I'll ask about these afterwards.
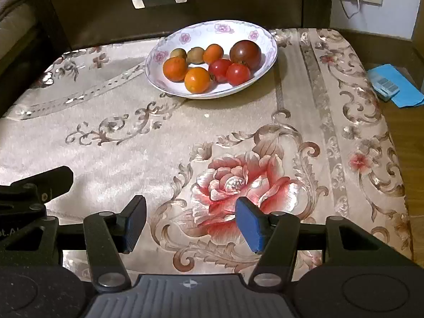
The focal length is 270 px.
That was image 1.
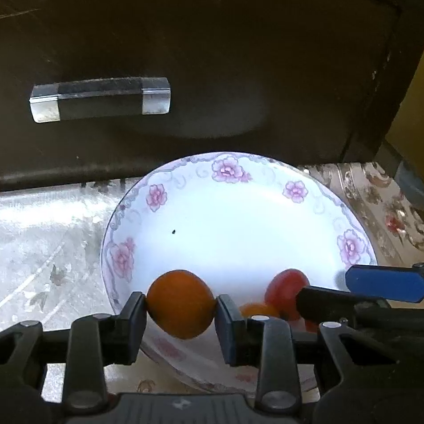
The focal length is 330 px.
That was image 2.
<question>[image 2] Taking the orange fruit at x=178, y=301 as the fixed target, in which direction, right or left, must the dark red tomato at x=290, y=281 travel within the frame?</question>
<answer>left</answer>
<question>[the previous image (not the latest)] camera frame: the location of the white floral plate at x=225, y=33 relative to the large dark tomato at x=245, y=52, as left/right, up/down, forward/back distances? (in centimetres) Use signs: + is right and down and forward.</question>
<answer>(-1.4, -5.9, 7.9)</answer>
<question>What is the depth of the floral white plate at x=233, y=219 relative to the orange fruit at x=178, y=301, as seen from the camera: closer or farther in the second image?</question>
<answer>farther</answer>
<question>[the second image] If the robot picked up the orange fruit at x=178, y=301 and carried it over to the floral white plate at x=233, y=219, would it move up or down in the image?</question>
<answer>up</answer>
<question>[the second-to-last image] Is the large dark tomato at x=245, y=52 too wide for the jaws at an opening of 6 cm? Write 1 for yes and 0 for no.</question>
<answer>0</answer>
